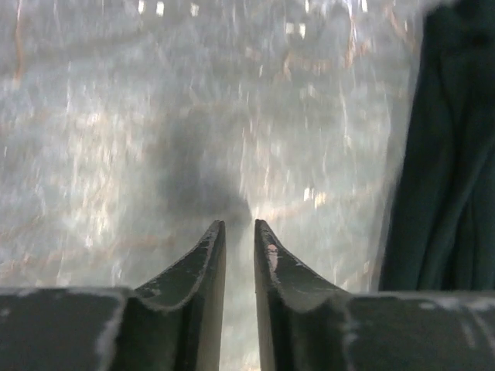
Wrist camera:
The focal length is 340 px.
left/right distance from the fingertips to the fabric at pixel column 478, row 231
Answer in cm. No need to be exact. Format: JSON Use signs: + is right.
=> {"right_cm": 12}
